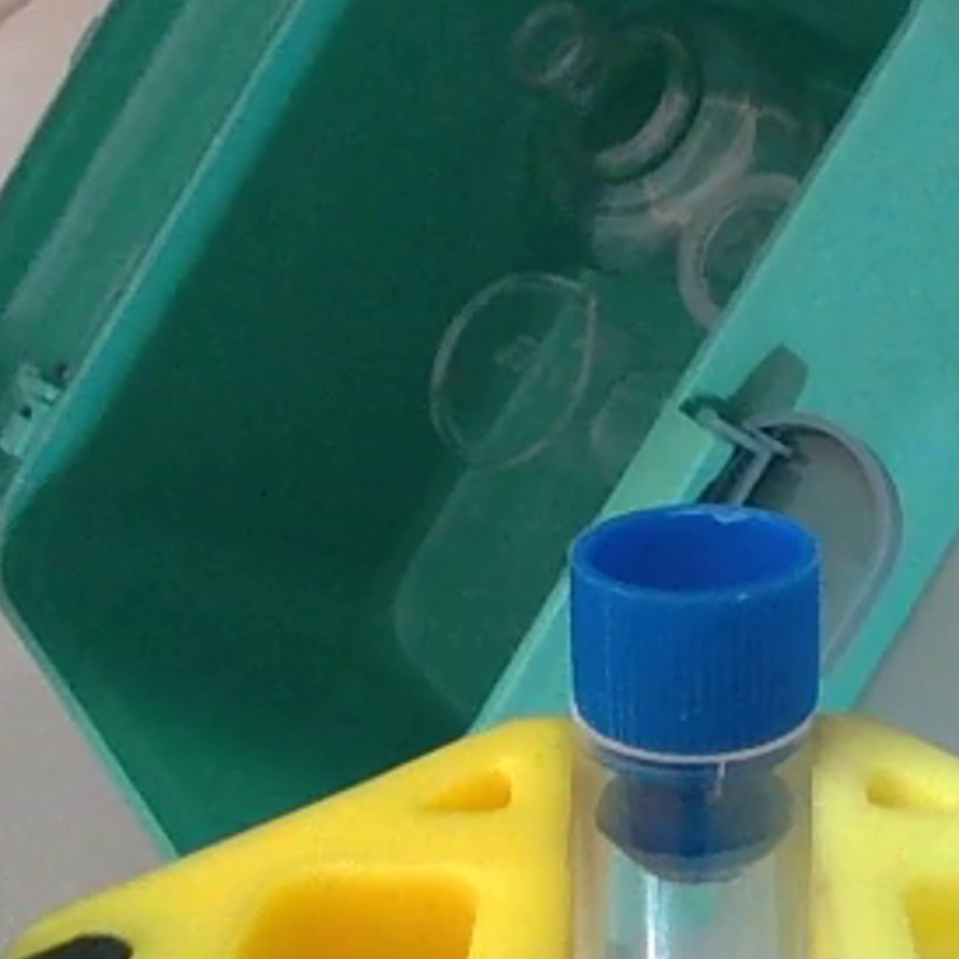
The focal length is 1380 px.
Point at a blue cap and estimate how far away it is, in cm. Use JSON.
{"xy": [691, 596], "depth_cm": 7.8}
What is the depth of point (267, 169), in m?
0.322
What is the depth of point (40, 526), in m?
0.317
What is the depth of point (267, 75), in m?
0.312
